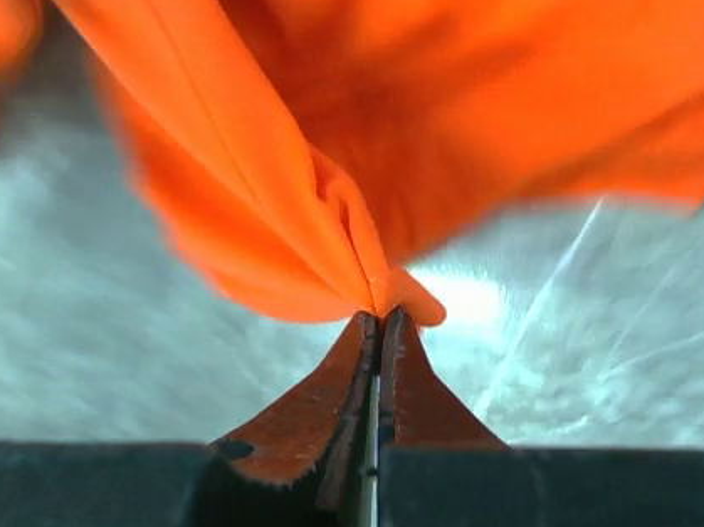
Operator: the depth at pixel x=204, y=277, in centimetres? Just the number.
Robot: 32.2
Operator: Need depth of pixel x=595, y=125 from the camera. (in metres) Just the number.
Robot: 0.225
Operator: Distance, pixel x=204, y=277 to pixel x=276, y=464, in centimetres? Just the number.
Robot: 25.9
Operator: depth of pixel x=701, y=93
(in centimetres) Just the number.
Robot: 21.0
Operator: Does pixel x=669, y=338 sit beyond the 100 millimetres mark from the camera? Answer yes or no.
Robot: yes
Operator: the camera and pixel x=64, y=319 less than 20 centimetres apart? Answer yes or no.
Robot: no
